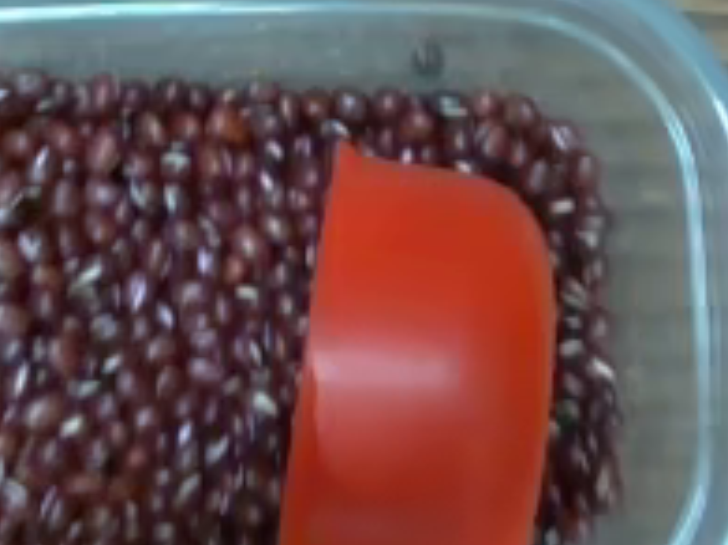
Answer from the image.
How far does the spot at pixel (229, 76) lie from the point of view of this shot, in inches?
Roughly 8.6 inches
How far apart are the spot at pixel (658, 95) and the spot at pixel (225, 349) in real space, point to point, in inches?
Roughly 3.2 inches
What distance separates the spot at pixel (707, 408) from the camera, in inches?
Roughly 7.4 inches
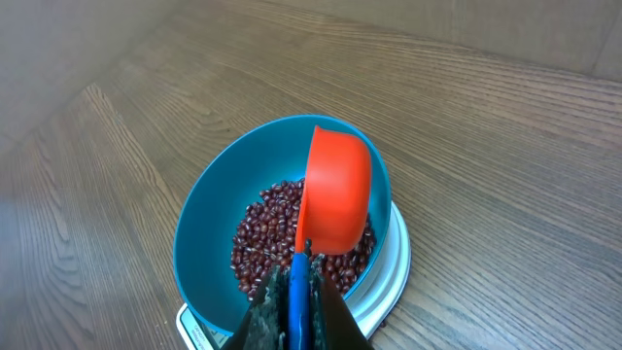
How far does the spot at pixel (260, 309) lie from the point of view of this shot, in inches?
Roughly 2.6 inches
How far apart are the spot at pixel (260, 309) and the spot at pixel (396, 270) in real space, point to point, in inches?
Roughly 7.6 inches
What distance separates the spot at pixel (548, 314) from the camera, in inches?
Roughly 8.4 inches
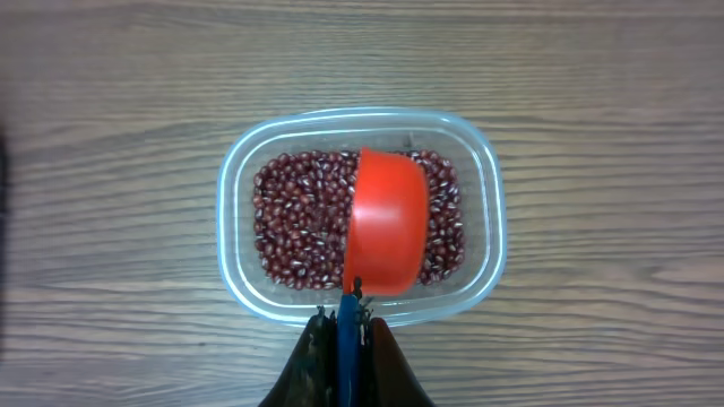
How far does the spot at pixel (146, 87) lie from the point of view of this shot, in inches?
Roughly 11.1 inches
How far apart are the spot at pixel (146, 87) and the spot at pixel (494, 106) in real space, point to point, in inches?
Roughly 10.7 inches
What distance separates the spot at pixel (50, 226) from the camera, in inches?
Roughly 10.6 inches
